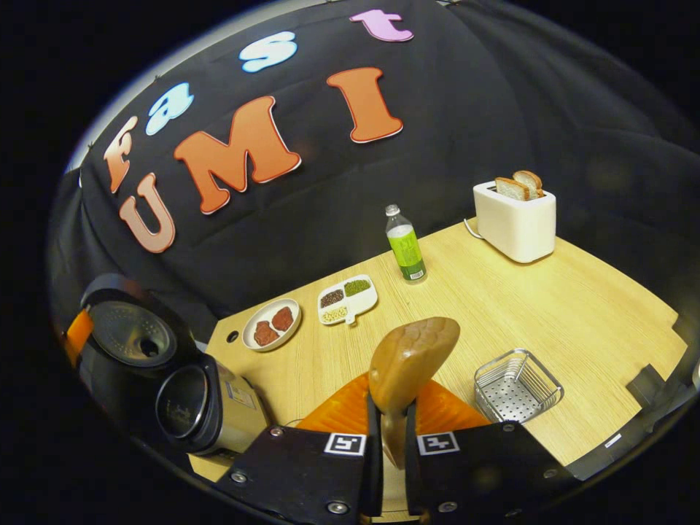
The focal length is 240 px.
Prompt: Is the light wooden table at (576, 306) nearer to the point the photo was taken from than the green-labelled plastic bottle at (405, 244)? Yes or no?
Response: Yes

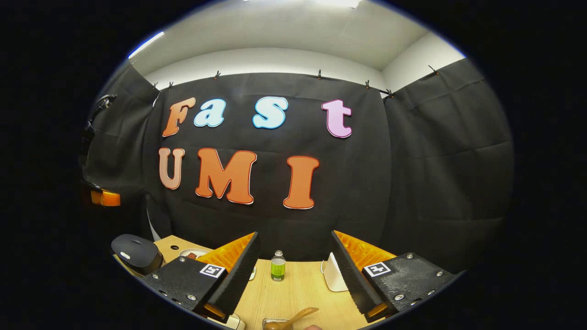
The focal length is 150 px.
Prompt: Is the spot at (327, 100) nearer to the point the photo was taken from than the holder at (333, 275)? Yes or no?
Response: No

